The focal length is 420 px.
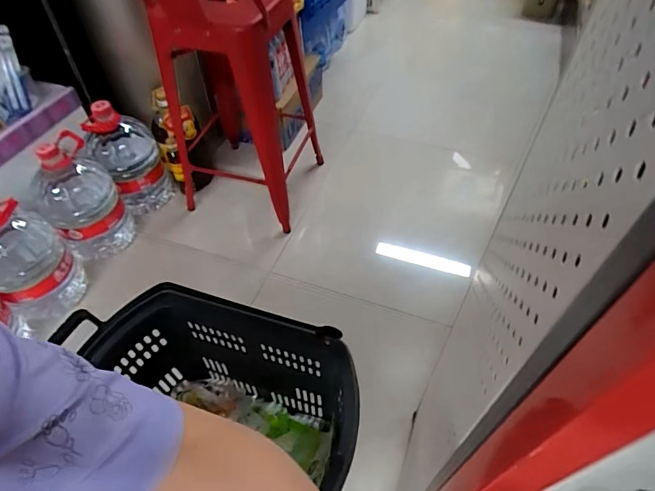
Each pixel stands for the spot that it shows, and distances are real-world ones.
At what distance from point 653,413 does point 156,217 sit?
1519 mm

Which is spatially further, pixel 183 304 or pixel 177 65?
pixel 177 65

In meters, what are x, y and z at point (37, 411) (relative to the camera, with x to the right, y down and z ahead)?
(-0.137, 0.079, 0.202)

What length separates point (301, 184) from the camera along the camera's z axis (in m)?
1.797

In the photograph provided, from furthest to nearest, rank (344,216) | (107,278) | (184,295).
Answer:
(344,216) → (107,278) → (184,295)

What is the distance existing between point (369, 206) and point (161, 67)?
1014 millimetres

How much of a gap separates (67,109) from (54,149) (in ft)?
0.587

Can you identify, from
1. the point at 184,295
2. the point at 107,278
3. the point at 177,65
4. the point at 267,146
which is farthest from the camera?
the point at 107,278

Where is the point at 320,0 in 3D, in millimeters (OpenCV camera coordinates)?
(-26, -973, 1687)

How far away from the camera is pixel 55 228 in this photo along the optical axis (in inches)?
46.47

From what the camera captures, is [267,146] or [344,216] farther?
[344,216]

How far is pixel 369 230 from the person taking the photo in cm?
203.5

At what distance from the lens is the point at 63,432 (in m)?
0.207

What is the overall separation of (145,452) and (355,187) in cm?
164.0

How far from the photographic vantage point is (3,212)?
3.392 feet

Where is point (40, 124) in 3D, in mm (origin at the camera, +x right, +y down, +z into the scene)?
(-812, -343, 1205)

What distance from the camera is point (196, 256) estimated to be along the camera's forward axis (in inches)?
54.07

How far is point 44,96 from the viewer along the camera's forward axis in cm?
120.4

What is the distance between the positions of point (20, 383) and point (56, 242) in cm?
117.4

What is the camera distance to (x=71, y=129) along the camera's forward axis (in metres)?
1.234

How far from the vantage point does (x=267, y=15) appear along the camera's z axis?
1.039 metres

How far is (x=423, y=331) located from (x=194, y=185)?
90.2 centimetres
